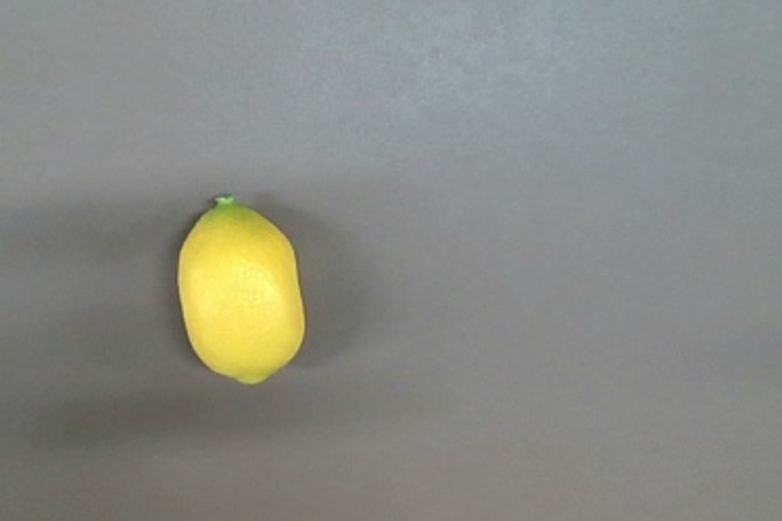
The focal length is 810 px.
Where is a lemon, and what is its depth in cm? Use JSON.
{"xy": [240, 294], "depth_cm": 38.1}
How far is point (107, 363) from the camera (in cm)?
44.6
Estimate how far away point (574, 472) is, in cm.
46.6
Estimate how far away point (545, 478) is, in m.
0.467
